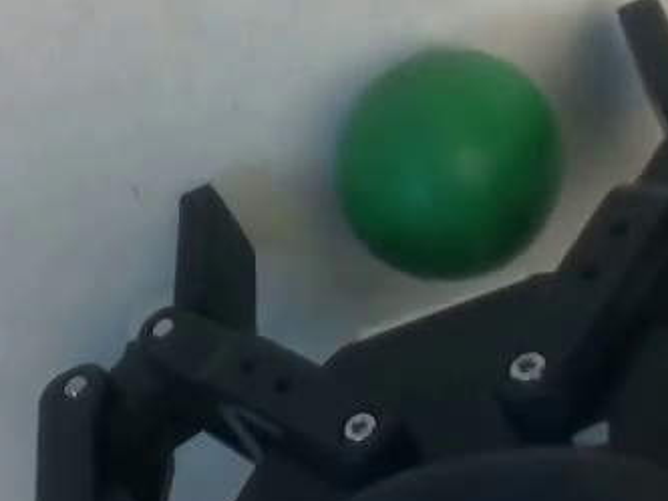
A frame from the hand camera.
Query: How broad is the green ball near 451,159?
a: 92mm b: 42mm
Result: b
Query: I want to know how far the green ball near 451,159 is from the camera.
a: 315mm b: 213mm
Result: b
